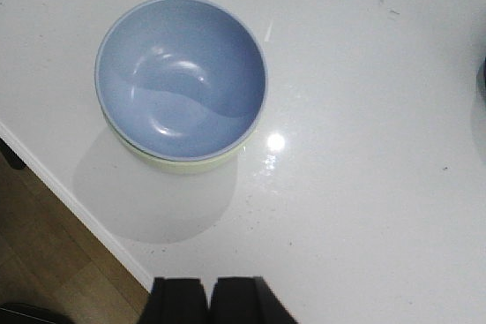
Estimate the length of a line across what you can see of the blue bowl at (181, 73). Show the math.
Physical size ≈ 13.3 cm
Edge pixels: (95, 79), (265, 79)
Size in pixels = 265 − 95 = 170 px
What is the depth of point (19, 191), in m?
1.106
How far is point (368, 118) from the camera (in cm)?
42.2
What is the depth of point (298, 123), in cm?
41.5
